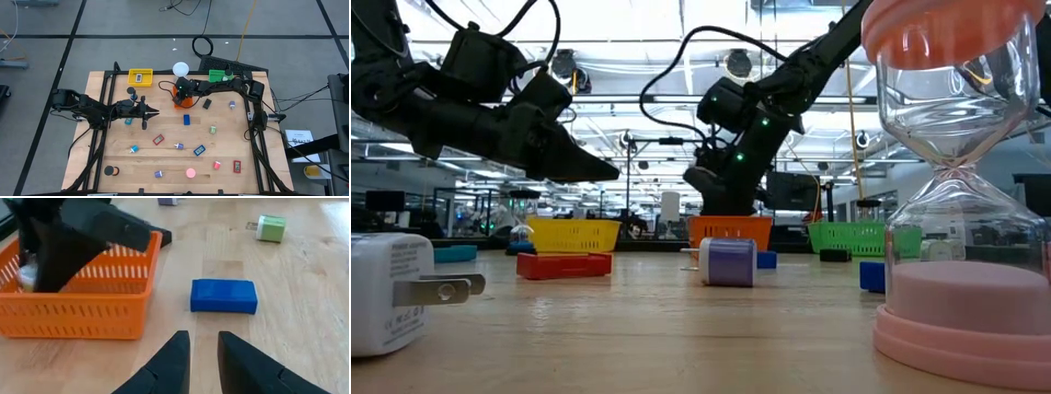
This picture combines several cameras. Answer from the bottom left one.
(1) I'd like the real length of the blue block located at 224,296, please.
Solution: 6.1 centimetres
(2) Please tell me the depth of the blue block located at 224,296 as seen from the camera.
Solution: 27.5 centimetres
